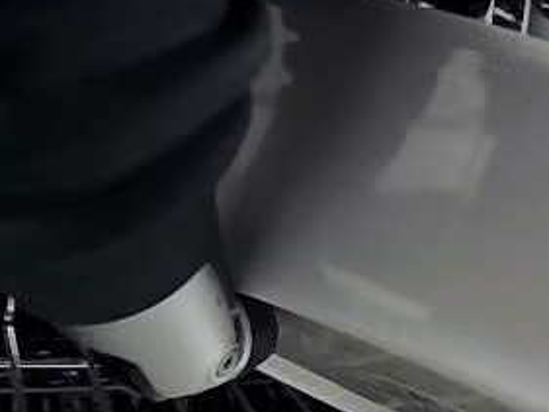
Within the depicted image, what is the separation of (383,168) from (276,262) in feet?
0.075

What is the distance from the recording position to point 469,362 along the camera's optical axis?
0.302ft

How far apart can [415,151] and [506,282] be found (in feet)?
0.079

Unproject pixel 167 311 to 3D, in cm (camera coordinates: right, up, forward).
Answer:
(-1.5, -1.5, 9.0)

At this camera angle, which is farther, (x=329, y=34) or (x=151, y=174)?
(x=329, y=34)

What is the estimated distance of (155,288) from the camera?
0.084 m

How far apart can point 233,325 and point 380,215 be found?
0.107ft

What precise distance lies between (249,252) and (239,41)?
0.144 feet

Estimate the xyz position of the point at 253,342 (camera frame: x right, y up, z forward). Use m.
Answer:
(-0.004, -0.025, 0.113)

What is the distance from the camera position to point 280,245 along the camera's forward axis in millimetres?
99

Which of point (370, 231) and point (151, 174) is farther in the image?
point (370, 231)

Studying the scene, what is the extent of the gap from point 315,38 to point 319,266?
0.117 feet

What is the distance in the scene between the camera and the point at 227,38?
63mm

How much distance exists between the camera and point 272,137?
98 millimetres

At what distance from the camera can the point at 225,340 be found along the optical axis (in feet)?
0.348

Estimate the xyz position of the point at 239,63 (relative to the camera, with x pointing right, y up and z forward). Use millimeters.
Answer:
(-4, 15, 66)

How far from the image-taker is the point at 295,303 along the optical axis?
0.332 ft

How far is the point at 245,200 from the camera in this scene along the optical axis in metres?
0.099

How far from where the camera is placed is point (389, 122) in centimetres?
9.3

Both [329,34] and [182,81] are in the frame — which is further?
[329,34]
